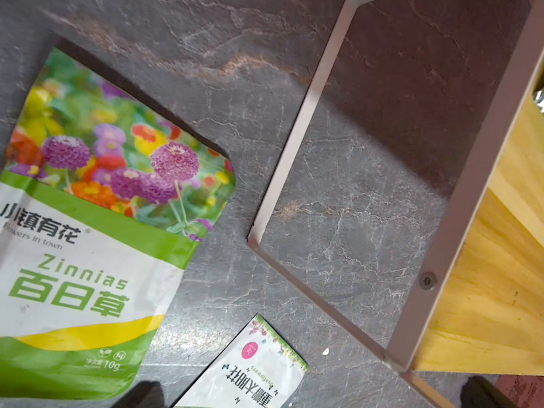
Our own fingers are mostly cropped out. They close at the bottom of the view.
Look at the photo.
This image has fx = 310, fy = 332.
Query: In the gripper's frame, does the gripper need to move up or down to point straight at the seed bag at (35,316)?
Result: down
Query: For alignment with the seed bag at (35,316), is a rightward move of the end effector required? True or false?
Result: false
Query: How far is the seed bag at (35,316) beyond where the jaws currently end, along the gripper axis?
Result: 75 millimetres
